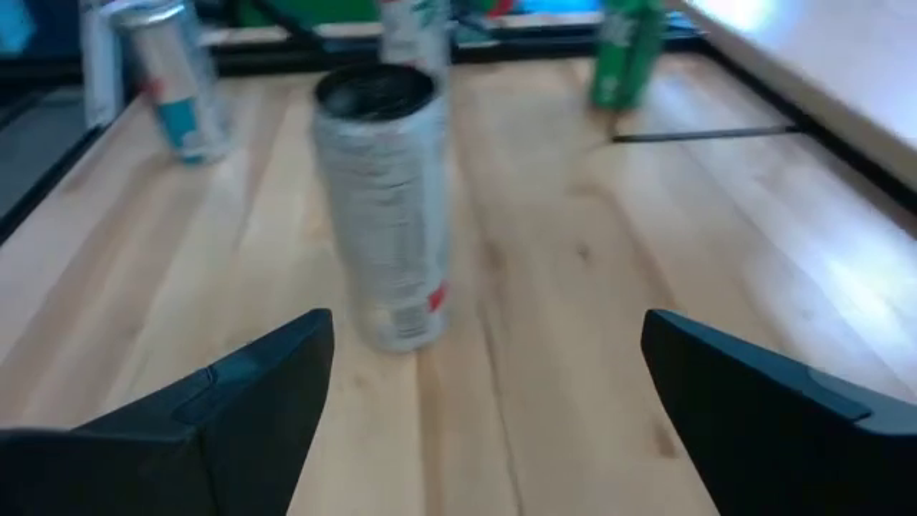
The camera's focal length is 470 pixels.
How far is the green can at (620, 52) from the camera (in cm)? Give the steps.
Physical span: about 5.6 cm
Edge pixels: (598, 49), (656, 58)
Span in the image = sqrt((656 - 598)^2 + (58 - 49)^2) = 59 px
Depth = focal length * physical span / span in the image = 470 * 5.6 / 59 = 44.6 cm
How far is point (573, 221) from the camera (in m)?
0.371
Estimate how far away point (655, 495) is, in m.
0.223
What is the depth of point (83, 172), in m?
0.432
